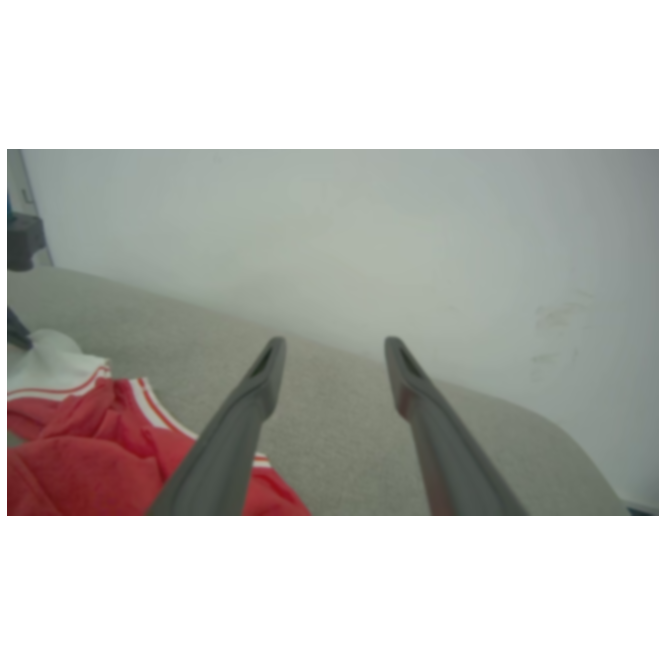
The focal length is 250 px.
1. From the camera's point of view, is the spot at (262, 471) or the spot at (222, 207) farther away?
spot at (222, 207)
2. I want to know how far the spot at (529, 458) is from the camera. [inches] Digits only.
11
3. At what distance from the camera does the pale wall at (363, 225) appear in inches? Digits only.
19
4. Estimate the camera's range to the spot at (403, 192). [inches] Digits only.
18
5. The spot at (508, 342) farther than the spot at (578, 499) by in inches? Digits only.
10
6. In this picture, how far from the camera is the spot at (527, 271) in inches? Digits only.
17
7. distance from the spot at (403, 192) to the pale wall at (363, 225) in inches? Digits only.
4
